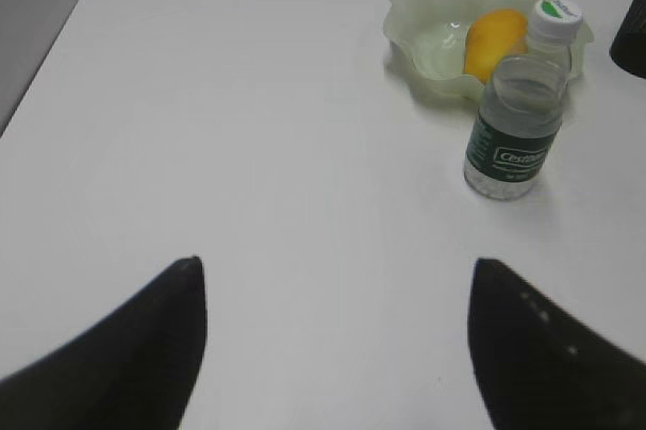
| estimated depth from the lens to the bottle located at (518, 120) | 15.1 inches. |
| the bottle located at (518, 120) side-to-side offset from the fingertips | 5.4 inches right. |
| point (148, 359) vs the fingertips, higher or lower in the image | Lower. |
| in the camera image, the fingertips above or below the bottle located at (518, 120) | Below. |
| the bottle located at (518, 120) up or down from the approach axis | Down. |
